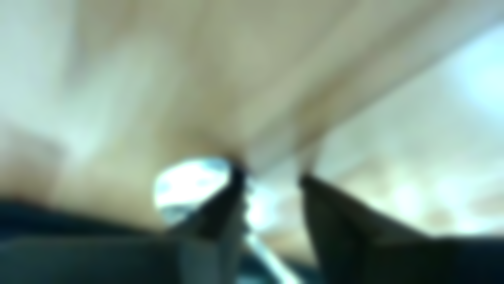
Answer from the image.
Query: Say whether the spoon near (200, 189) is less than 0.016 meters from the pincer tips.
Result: No
